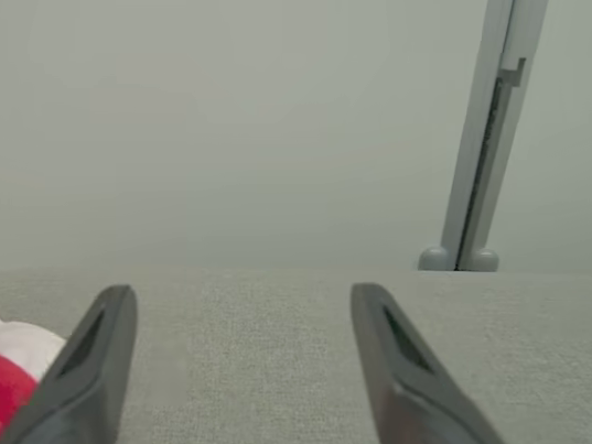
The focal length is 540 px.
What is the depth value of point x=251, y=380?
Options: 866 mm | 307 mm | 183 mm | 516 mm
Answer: 307 mm
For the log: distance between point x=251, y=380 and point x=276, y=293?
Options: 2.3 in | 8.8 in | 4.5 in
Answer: 4.5 in
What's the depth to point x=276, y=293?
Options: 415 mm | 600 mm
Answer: 415 mm
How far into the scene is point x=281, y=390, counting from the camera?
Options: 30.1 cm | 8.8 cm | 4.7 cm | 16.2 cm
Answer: 30.1 cm
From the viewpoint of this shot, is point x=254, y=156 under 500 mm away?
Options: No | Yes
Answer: No
